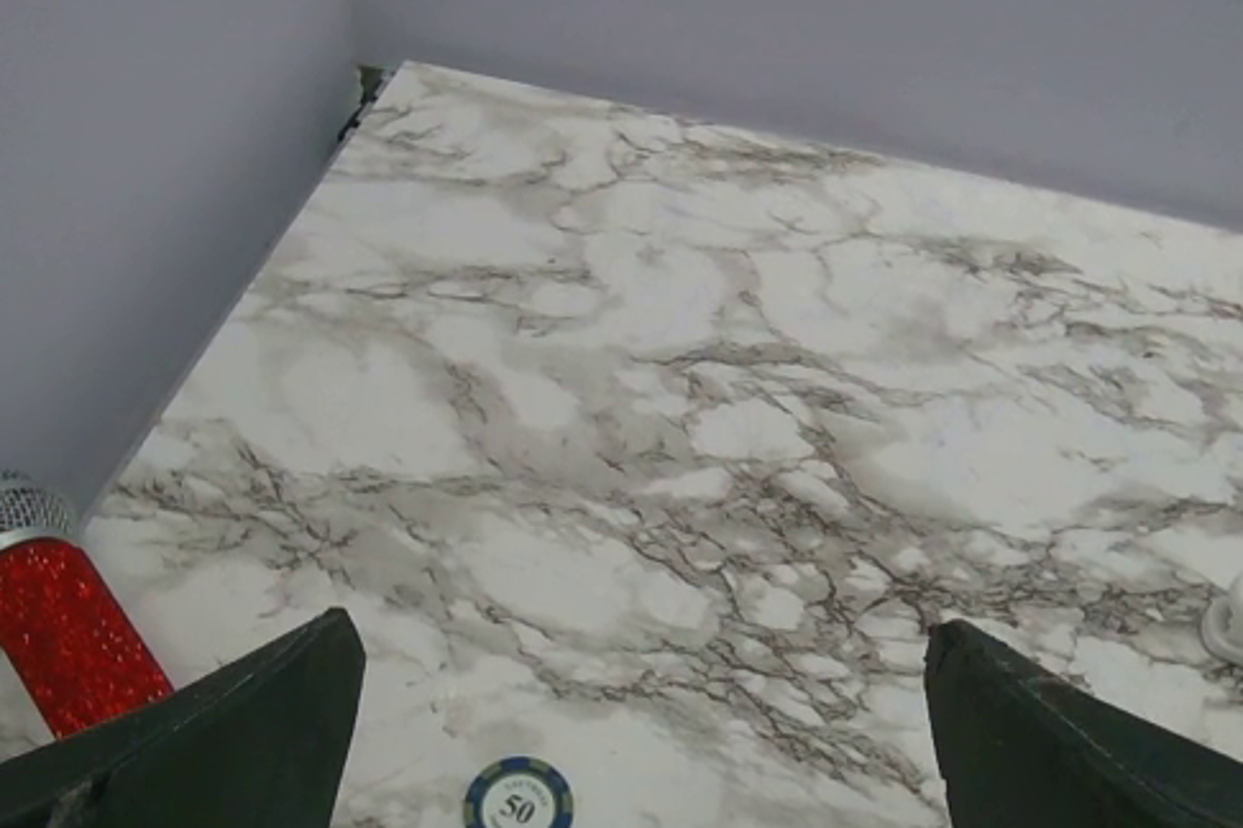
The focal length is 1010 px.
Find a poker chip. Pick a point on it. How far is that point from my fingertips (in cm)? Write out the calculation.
Where the fingertips would meet: at (639, 647), depth ≈ 14.9 cm
Poker chip: at (517, 801), depth ≈ 36.9 cm
Ahead = object depth − fingertip depth = 36.9 − 14.9 = 22.0 cm
Right of the fingertips ≈ -5.4 cm
Down from the fingertips ≈ 8.5 cm
Straight-line distance = √(ahead² + right² + down²) = √(22.0² + (-5.4)² + 8.5²) = 24.2 cm
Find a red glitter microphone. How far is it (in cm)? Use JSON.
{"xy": [1, 545], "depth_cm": 36.5}
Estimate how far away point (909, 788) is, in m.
0.39
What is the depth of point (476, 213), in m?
0.56
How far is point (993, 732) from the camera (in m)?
0.12
